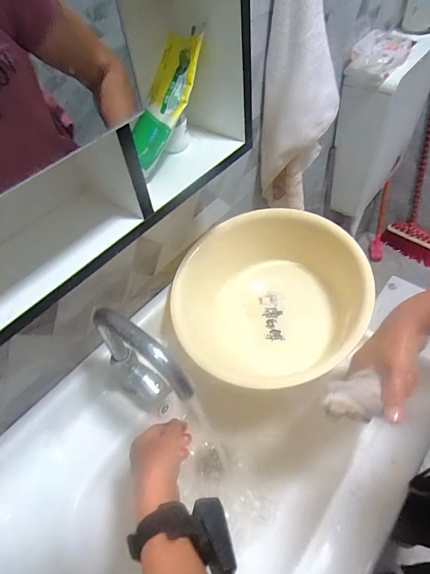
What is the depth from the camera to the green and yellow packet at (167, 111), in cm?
42.4
